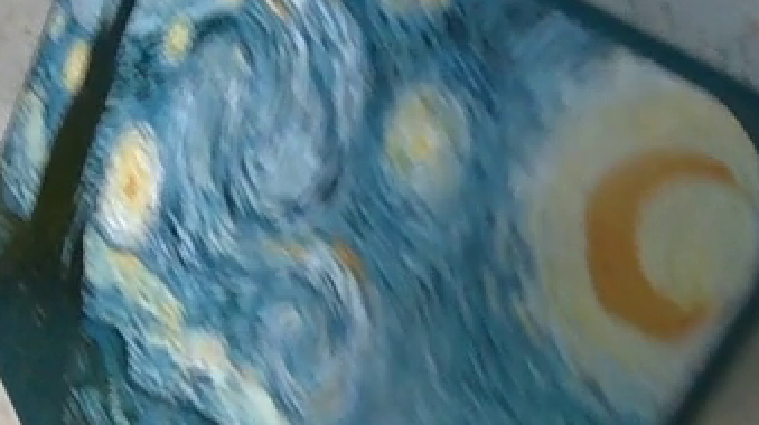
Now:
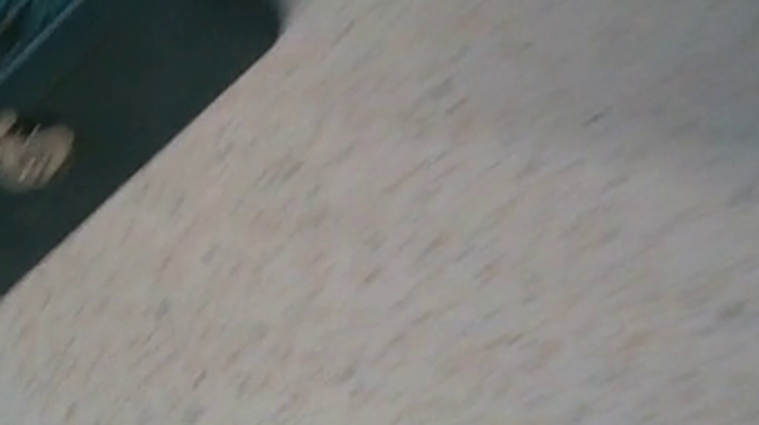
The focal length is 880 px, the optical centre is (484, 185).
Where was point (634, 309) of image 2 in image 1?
out of view
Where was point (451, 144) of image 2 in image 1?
out of view
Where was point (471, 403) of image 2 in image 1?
out of view
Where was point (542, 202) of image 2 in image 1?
out of view
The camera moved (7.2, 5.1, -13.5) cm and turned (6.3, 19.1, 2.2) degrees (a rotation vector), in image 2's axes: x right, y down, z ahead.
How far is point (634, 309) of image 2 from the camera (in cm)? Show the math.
In image 1: out of view, so can't triangulate
Depth by eye ≈ 24.3 cm
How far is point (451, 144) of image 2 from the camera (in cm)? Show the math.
In image 1: out of view, so can't triangulate
Depth by eye ≈ 27.4 cm
